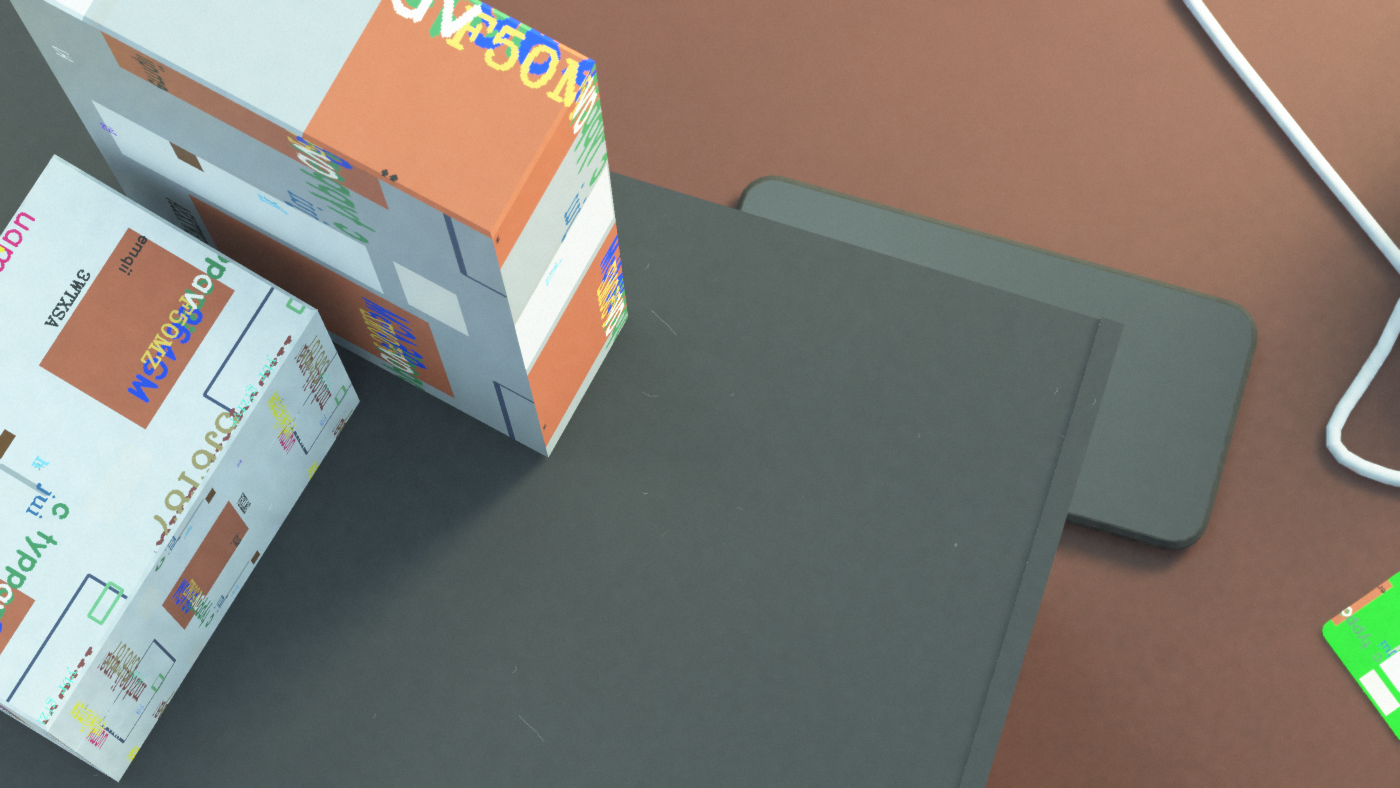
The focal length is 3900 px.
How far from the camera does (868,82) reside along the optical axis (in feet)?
3.896

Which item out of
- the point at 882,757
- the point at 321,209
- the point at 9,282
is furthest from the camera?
the point at 882,757

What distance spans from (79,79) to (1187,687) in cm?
52.5

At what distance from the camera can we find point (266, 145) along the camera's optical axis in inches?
26.72

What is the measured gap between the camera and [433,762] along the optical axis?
0.824 metres

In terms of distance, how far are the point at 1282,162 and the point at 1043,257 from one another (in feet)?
0.264

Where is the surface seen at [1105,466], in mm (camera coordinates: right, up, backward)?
(120, -21, -1153)

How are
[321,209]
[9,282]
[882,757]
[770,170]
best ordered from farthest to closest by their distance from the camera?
[770,170] → [882,757] → [9,282] → [321,209]

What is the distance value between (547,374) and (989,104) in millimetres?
432

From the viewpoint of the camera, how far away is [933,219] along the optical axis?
1171 millimetres

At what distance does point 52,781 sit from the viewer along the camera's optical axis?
82.4 centimetres

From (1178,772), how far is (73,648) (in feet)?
1.578

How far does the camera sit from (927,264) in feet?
3.828

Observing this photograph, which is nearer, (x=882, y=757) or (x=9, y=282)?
(x=9, y=282)

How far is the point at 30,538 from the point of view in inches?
29.40

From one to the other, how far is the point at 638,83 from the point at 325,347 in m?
0.420

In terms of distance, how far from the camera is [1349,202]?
117.3 centimetres

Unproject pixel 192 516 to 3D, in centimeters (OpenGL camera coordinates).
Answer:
(-9.8, -2.4, -75.4)

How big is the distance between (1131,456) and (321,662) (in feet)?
1.273

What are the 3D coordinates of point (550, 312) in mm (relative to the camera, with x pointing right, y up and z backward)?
(-29, 16, -745)

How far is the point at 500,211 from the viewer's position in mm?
653

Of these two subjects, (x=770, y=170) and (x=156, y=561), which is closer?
(x=156, y=561)

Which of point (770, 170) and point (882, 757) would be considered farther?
point (770, 170)
